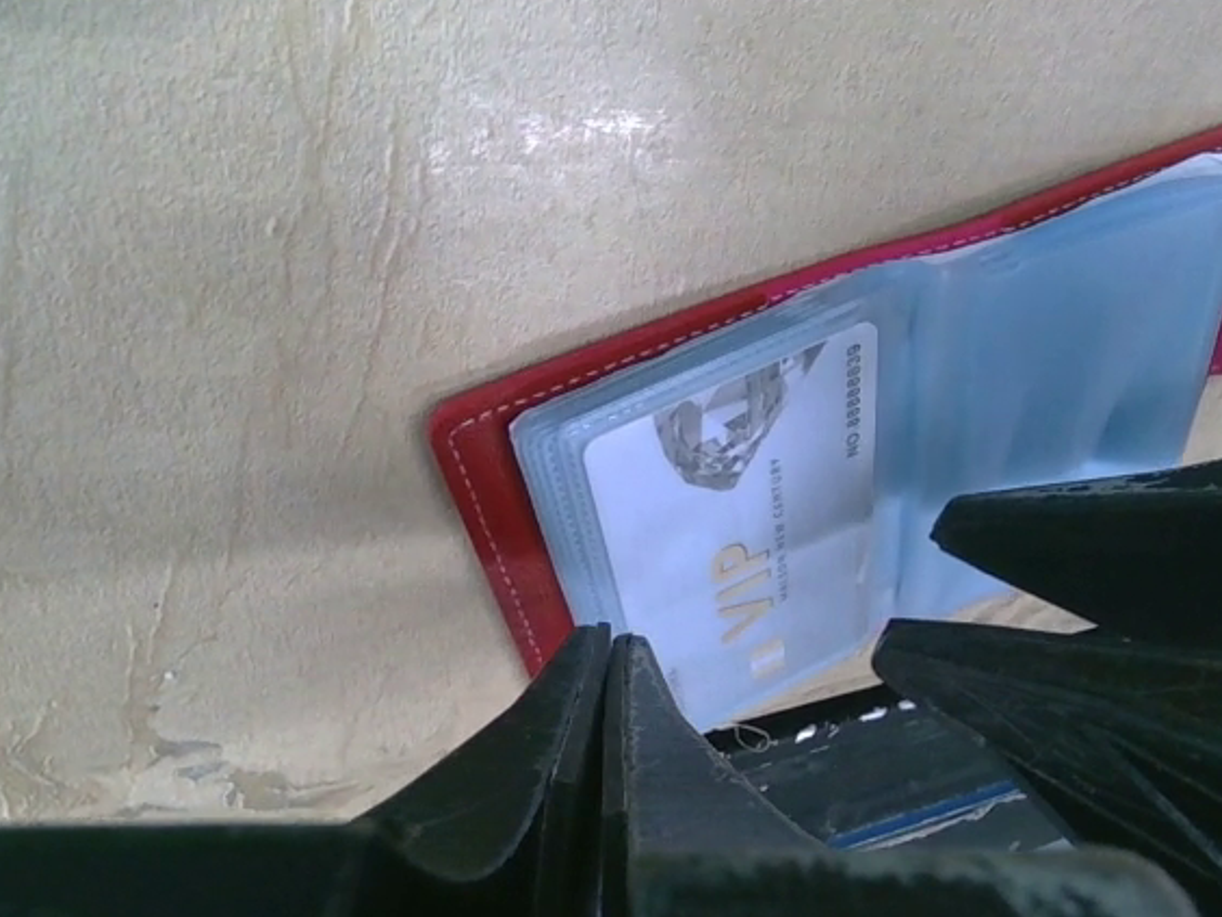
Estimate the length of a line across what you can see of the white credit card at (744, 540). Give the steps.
True size ≈ 5.4 cm
Endpoints: (618, 595), (874, 484)
Size in pixels = √((874 − 618)² + (595 − 484)²) = 279 px
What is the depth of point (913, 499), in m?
0.19
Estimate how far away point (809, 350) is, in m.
0.15
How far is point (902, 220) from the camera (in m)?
0.15
